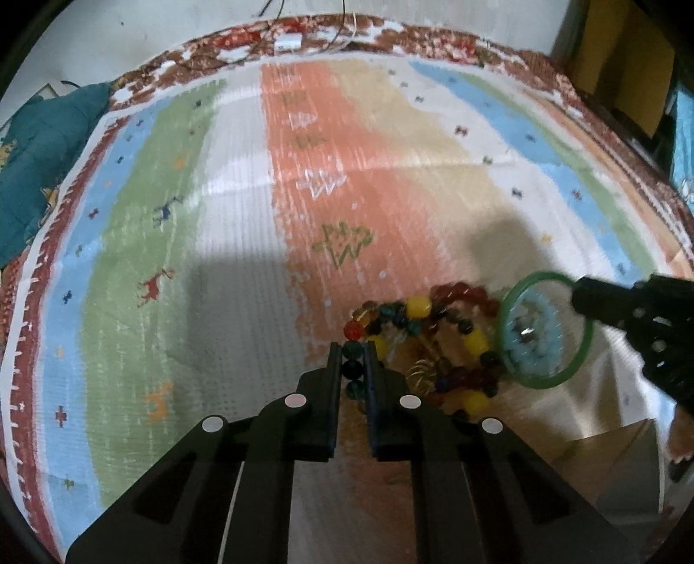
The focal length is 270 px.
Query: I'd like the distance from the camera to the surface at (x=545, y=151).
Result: 28.7cm.
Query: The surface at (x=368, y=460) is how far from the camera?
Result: 11.6cm.
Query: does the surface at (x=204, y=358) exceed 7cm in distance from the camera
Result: Yep.
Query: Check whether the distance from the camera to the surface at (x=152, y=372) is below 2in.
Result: Nope.
